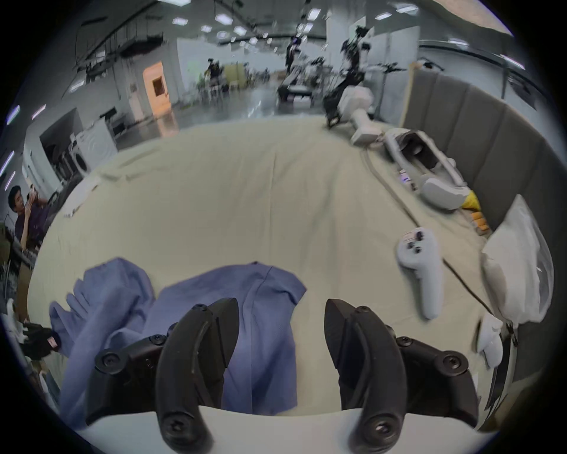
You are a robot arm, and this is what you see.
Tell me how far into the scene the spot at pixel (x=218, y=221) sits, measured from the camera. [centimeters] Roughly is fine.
25
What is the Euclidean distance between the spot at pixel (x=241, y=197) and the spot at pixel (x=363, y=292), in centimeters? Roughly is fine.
24
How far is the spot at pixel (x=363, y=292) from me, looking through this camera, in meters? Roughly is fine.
0.18
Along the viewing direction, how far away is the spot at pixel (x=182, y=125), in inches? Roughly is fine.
91
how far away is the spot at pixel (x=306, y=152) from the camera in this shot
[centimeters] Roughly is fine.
38
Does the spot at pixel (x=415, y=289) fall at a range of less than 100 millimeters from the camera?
no
